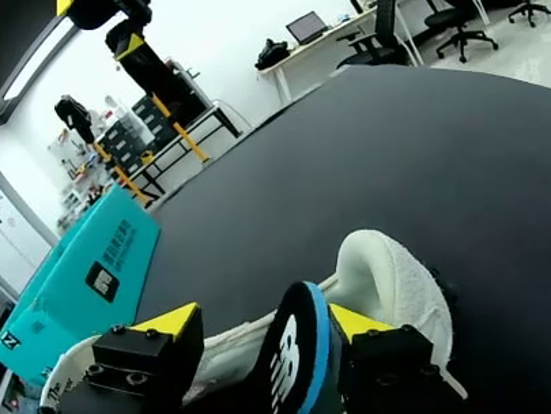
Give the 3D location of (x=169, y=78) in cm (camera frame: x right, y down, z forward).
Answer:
(-86.3, -105.0, 207.2)

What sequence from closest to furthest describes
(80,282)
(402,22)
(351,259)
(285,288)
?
(351,259)
(285,288)
(80,282)
(402,22)

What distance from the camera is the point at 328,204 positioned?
34.8cm

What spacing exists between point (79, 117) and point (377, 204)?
260.4 cm

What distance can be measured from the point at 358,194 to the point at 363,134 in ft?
0.474

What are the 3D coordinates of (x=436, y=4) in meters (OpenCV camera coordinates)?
(1.895, -2.303, 2.322)

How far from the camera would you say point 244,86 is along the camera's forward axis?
2.780 metres

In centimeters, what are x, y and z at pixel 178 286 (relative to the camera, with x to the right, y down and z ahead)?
(-14.5, 12.2, 40.8)

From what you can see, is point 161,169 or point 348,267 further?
point 161,169

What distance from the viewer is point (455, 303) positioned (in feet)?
0.546

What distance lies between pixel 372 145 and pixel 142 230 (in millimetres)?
493

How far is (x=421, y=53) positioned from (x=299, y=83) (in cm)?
147.9

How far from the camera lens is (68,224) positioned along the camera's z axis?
273.1cm

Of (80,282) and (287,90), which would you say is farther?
(287,90)

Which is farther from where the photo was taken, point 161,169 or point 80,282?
point 161,169

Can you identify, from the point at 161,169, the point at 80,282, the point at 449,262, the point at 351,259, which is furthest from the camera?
the point at 161,169

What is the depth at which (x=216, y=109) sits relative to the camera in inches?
95.35

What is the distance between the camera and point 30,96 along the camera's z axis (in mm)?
2360

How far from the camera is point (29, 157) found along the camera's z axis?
2.591 meters

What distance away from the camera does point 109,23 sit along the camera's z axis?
225.4 centimetres

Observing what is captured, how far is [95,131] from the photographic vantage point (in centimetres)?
258.4

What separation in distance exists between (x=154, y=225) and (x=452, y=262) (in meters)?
0.622

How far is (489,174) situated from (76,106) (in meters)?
2.780
